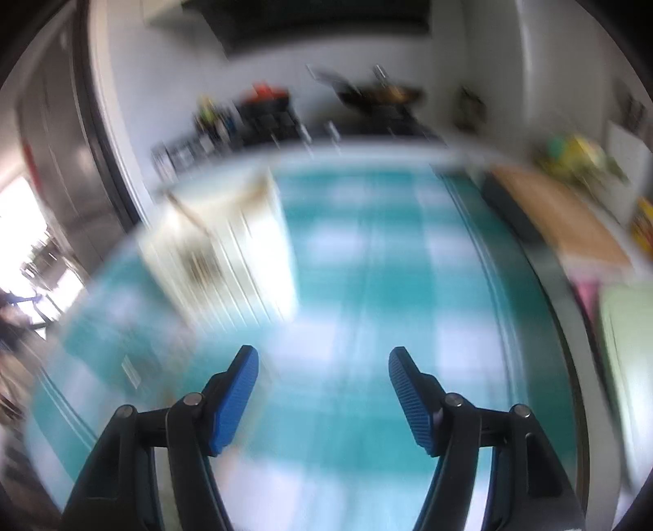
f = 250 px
Query: For the point at (355, 381) and the point at (272, 483), whose distance to the camera is larger?
Result: The point at (355, 381).
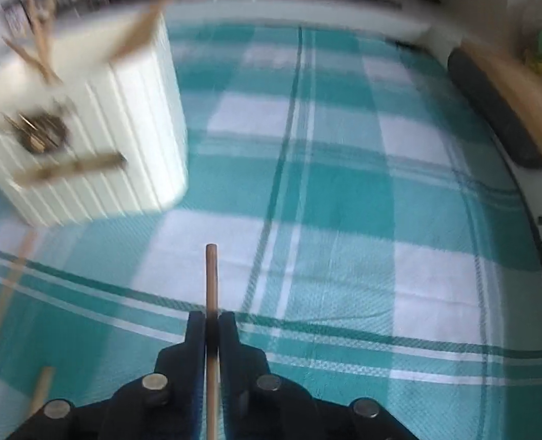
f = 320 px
Query: For the wooden chopstick @ (211, 282) and the point at (433, 382), whose distance to the camera is larger?
Result: The point at (433, 382).
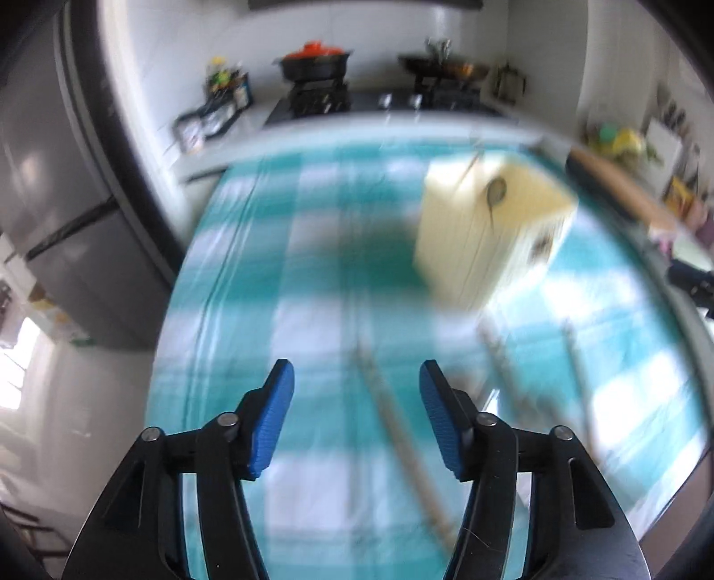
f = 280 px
Query: For the black pot @ (315, 63) and the pale yellow utensil holder @ (487, 223), whose distance to the camera is larger?
Result: The black pot.
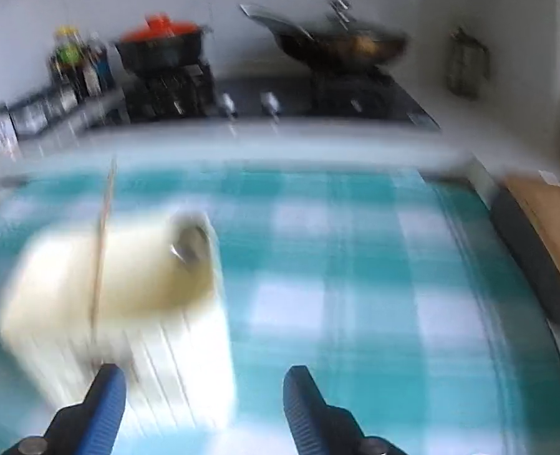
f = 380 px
Query: For the holder @ (123, 301) and the point at (506, 91), whose distance to the camera is larger?
Result: The point at (506, 91).
